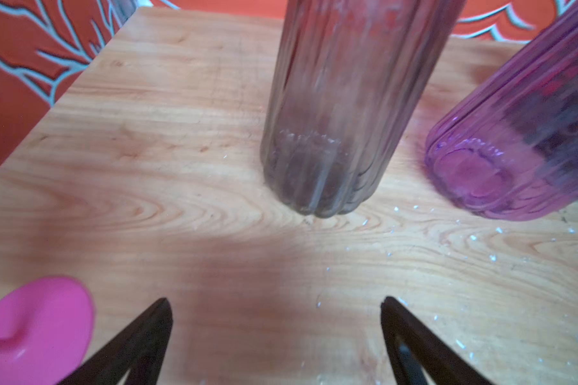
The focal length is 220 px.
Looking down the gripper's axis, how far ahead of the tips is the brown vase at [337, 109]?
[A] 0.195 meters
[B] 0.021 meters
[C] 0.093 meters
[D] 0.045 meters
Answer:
D
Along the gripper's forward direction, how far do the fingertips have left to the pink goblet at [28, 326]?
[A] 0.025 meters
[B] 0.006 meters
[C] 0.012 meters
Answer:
A
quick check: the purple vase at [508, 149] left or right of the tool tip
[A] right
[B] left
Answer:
A
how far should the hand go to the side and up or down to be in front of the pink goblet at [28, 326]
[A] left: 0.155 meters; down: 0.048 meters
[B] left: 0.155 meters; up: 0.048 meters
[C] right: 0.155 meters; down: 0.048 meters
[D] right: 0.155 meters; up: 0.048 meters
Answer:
A
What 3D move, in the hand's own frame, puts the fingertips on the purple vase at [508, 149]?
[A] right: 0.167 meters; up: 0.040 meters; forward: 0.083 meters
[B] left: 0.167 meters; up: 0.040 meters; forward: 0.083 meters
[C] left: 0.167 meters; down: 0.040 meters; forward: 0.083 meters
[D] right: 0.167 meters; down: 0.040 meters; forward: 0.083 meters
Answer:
A
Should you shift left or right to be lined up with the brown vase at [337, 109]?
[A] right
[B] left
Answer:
A
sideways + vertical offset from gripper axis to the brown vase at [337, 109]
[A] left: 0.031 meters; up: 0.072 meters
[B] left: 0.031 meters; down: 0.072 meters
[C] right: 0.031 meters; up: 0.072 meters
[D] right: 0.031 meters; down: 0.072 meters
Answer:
C
